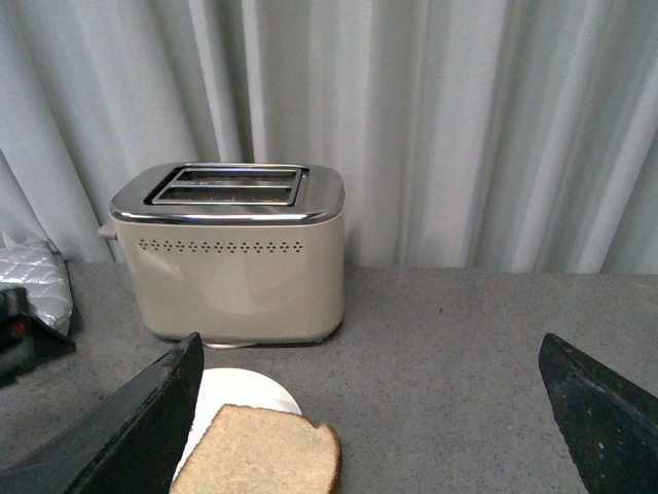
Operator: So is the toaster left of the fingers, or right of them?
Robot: Left, judging by the image.
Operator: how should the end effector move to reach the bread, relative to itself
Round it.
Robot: To get to the bread: 7 cm left, 26 cm down and 14 cm forward.
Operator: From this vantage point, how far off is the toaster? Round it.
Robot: That's 42 cm.
